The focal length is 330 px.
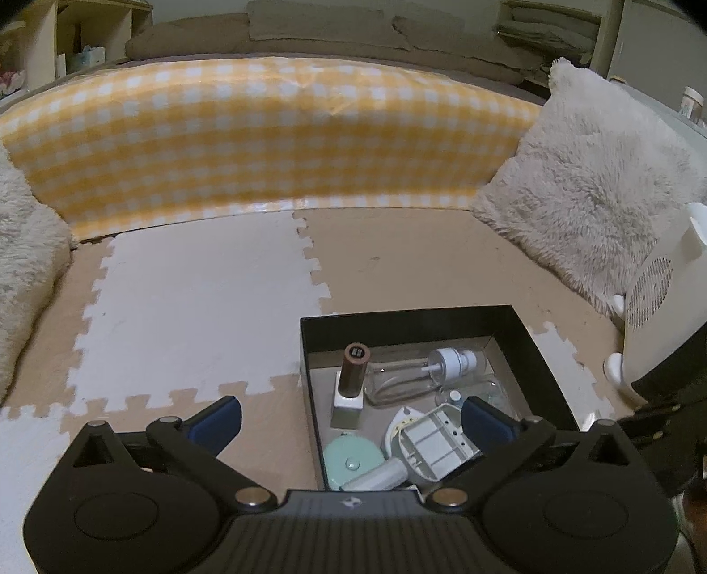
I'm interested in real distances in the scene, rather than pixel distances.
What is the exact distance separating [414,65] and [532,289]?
1.36 m

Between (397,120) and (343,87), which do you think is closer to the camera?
(343,87)

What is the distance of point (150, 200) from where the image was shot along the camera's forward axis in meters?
0.41

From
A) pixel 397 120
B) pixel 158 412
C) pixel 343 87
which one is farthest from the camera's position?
pixel 397 120

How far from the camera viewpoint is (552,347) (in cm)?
35.3

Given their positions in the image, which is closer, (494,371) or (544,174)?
(494,371)

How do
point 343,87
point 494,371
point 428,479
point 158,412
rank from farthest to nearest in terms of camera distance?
point 343,87
point 494,371
point 158,412
point 428,479

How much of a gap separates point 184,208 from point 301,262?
208mm

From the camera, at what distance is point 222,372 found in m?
0.28

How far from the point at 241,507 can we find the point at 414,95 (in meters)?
0.47

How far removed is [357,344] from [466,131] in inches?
15.99

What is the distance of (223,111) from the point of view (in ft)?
1.11

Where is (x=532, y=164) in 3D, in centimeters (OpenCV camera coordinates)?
(29.0, -20.7, 46.3)

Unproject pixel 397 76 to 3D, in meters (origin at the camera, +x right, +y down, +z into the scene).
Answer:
(0.060, -0.293, 0.393)

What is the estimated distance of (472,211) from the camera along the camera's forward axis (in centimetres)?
56.9

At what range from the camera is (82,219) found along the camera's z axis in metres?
0.38

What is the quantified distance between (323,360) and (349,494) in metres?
0.23

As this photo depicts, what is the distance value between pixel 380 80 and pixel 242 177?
230 millimetres

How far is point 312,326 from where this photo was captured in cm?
25.2

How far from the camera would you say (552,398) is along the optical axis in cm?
22.9

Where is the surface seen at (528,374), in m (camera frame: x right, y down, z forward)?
(0.156, 0.074, 0.259)

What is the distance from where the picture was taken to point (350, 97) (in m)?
0.38

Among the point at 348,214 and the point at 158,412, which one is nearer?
the point at 158,412
